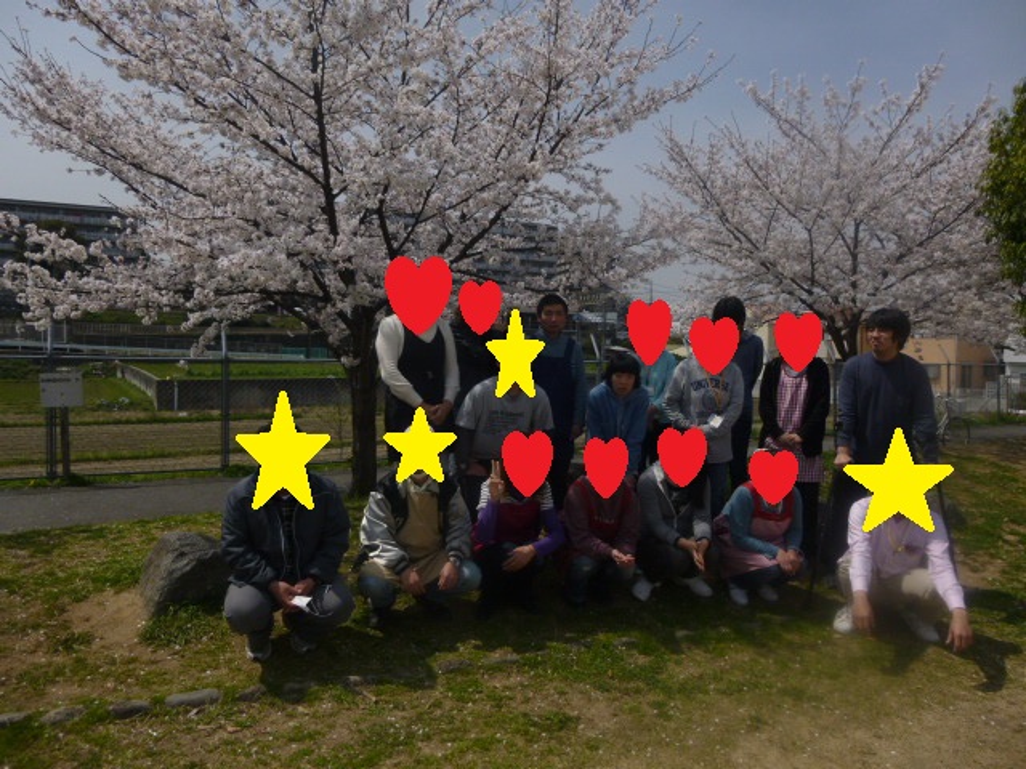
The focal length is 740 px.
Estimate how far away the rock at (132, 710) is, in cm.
266.0
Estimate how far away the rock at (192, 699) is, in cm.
274.0
